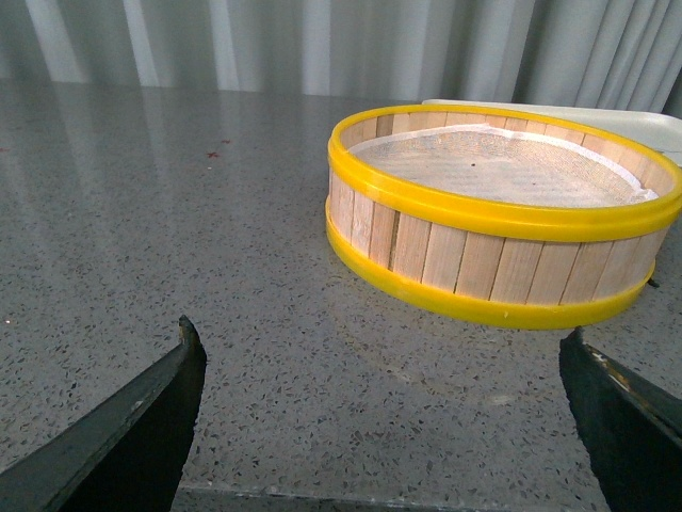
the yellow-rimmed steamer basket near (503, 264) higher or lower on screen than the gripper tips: higher
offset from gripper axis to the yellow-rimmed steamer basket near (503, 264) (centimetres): 7.0 right and 3.4 down
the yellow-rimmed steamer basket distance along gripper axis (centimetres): 10.0
